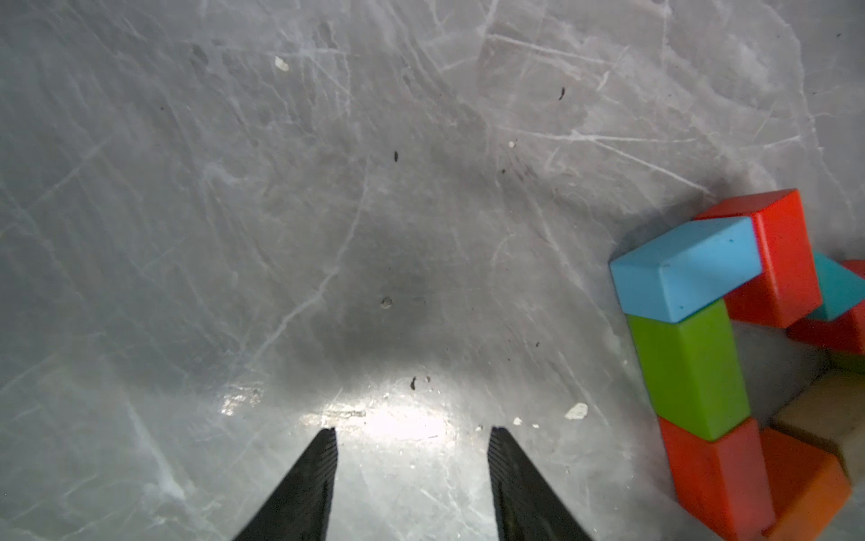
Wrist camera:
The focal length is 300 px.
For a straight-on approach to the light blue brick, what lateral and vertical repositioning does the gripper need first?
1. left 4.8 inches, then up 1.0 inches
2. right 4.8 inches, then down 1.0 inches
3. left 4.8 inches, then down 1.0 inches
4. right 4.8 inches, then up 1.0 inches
4. right 4.8 inches, then up 1.0 inches
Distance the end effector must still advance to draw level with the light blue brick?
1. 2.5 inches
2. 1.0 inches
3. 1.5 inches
1. 2.5 inches
